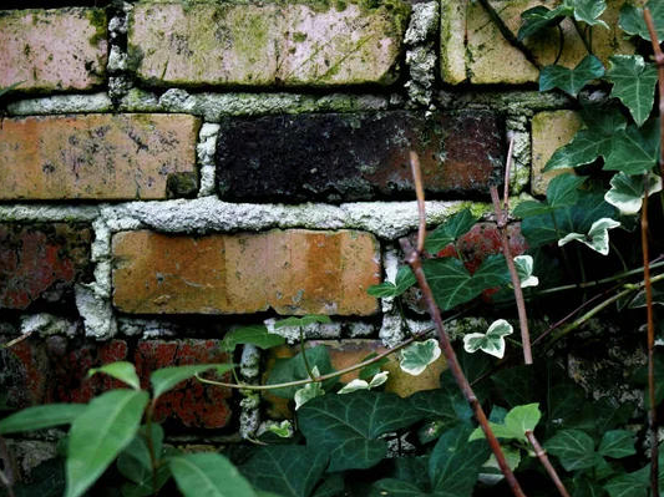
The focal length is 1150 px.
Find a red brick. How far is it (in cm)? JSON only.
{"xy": [247, 273], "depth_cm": 91.8}
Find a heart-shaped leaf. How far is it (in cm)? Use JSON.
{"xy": [633, 84], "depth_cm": 84.8}
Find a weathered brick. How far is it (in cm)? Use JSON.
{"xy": [355, 156], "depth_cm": 90.2}
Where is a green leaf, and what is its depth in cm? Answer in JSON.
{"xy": [354, 426], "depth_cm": 83.2}
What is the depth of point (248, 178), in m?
0.912
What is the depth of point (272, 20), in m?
0.909
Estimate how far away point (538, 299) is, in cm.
89.6
